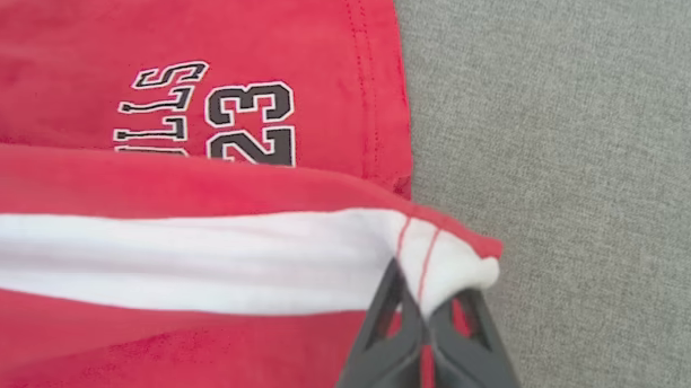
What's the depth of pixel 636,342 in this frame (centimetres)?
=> 17.4 cm.
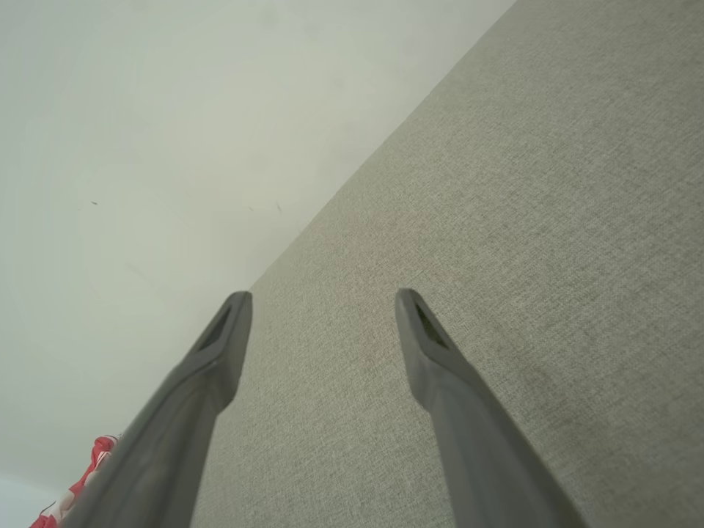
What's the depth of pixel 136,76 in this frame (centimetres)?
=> 51.9 cm.
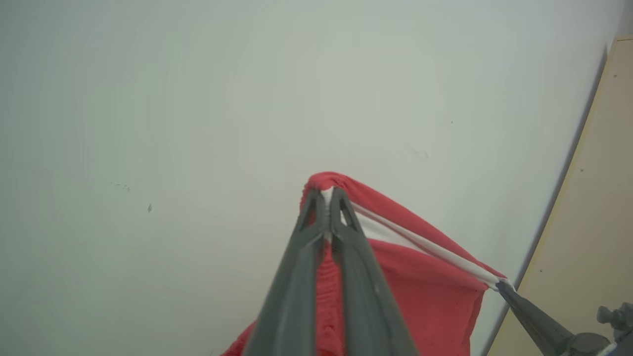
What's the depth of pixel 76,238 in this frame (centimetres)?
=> 26.1 cm.
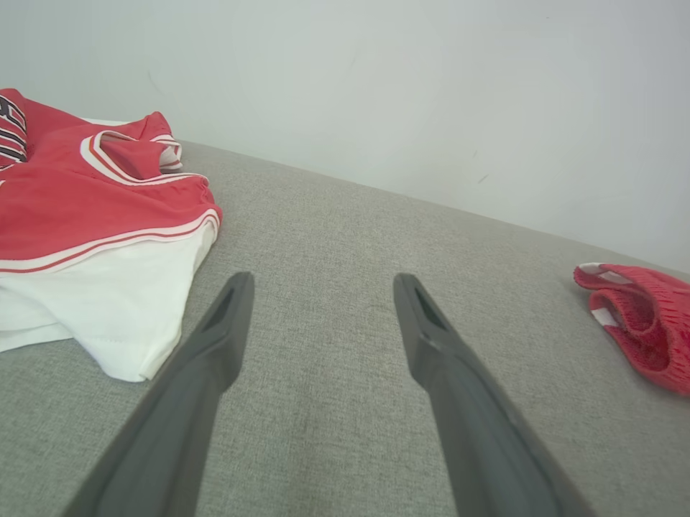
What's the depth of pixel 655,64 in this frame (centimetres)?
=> 53.8 cm.
